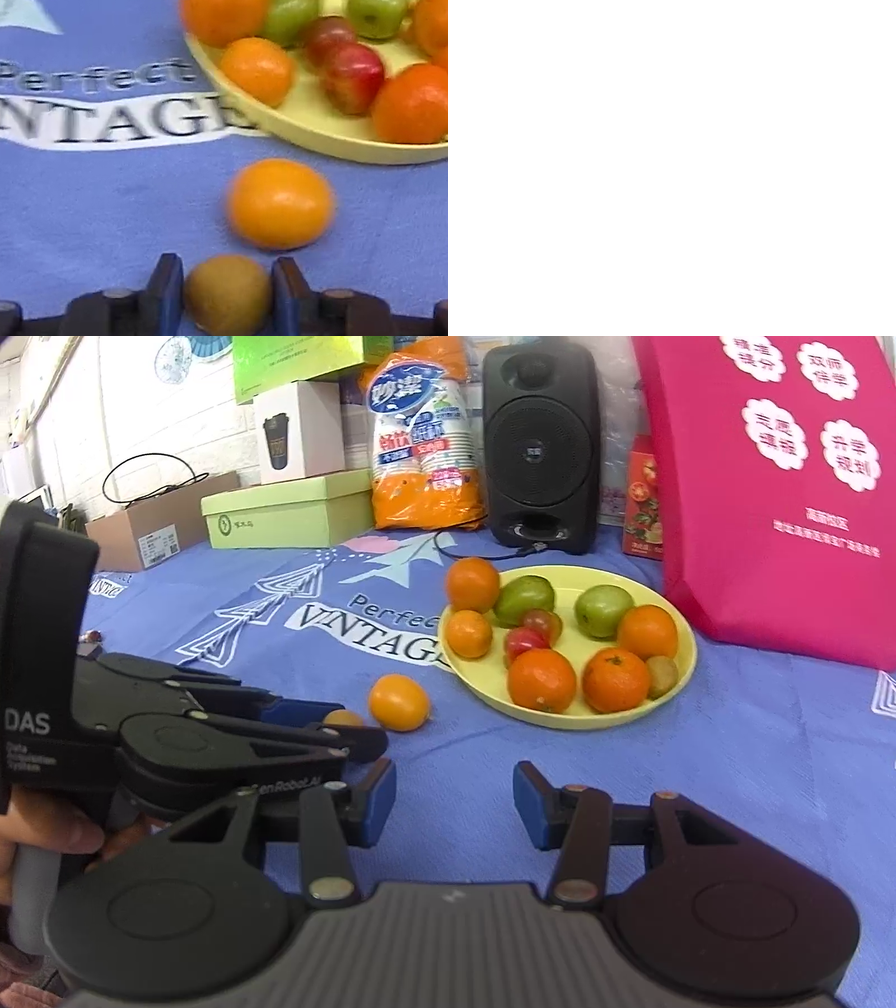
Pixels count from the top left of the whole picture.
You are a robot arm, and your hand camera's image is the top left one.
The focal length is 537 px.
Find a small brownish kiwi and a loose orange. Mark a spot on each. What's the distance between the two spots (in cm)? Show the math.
Small brownish kiwi: pixel (229, 296), depth ~ 14.2 cm
Loose orange: pixel (279, 203), depth ~ 17.5 cm
Gap in the image plane ~ 2.7 cm
Depth gap = 17.5 - 14.2 = 3.3 cm
Distance = sqrt(gap in the image plane**2 + depth gap**2) = sqrt(2.7**2 + 3.3**2) = 4.3 cm
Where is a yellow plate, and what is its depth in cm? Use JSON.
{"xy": [328, 137], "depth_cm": 21.5}
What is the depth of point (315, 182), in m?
0.183
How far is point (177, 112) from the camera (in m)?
0.245
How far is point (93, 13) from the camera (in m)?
0.308
